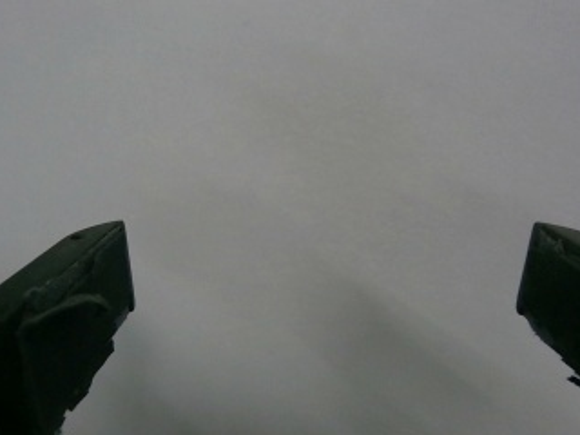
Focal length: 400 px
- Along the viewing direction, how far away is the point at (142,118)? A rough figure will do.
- 18 centimeters
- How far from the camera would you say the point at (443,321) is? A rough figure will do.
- 14 centimeters
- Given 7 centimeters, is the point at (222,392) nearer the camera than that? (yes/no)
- No
